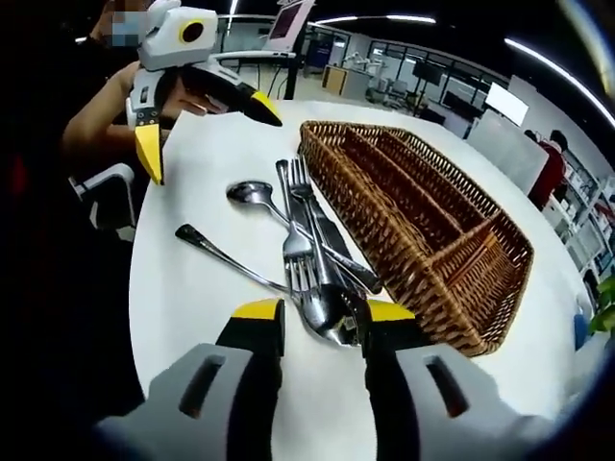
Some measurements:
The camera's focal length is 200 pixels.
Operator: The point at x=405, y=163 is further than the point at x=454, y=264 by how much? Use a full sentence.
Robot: Subtracting the depth of the point at x=454, y=264 from that of the point at x=405, y=163 gives 5.0 inches.
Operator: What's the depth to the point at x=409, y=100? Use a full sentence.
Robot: The camera is separated from the point at x=409, y=100 by 149.6 inches.
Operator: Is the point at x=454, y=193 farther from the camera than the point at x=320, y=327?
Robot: yes
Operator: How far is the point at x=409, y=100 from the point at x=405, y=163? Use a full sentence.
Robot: The real-world distance between the point at x=409, y=100 and the point at x=405, y=163 is approximately 186.9 inches.
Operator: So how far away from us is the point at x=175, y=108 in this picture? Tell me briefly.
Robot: The depth at the point at x=175, y=108 is 7.6 inches.
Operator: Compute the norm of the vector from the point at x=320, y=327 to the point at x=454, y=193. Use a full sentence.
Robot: A string stretched from the point at x=320, y=327 to the point at x=454, y=193 would measure 9.9 inches.
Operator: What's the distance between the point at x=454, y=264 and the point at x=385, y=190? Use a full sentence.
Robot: The point at x=454, y=264 and the point at x=385, y=190 sit about 5.2 inches from each other.
